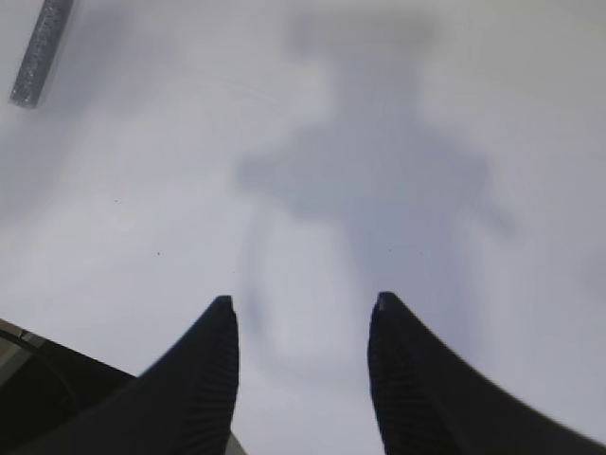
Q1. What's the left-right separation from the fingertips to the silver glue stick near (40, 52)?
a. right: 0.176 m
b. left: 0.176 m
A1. b. left: 0.176 m

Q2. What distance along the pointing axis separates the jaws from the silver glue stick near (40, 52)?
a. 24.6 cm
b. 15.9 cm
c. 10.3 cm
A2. a. 24.6 cm

